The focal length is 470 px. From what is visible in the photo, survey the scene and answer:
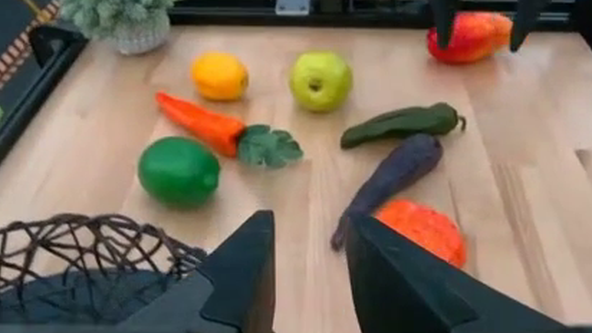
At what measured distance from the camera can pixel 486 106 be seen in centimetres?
56.9

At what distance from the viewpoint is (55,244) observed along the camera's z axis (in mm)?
321

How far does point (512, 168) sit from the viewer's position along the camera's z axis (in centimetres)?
49.8

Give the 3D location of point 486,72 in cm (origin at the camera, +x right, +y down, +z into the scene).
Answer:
(24.7, -12.3, 62.0)

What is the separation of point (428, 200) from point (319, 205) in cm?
10.8

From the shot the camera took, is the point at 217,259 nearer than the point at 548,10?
Yes

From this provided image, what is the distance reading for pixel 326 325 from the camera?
14.85 inches

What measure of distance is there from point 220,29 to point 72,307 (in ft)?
1.536

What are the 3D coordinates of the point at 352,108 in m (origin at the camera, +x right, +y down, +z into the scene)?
(0.067, -0.071, 0.569)

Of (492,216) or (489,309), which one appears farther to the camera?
(492,216)

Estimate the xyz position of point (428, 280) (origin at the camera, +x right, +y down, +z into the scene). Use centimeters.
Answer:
(2.0, 1.8, 7.3)

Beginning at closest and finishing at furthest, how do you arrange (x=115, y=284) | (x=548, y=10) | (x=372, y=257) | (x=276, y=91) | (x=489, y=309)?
(x=489, y=309), (x=372, y=257), (x=115, y=284), (x=276, y=91), (x=548, y=10)

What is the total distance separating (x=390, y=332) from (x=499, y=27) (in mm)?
620

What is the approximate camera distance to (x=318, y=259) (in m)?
0.421

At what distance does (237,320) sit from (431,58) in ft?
2.091

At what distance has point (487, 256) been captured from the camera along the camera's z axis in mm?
424

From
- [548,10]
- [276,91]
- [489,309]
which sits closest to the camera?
[489,309]

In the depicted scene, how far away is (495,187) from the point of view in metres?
0.481

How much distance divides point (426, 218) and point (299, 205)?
0.425ft

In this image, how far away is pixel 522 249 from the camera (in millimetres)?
429

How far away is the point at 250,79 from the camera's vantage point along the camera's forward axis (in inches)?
24.05

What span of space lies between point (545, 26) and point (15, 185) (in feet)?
2.388

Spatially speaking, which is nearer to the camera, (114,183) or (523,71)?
(114,183)
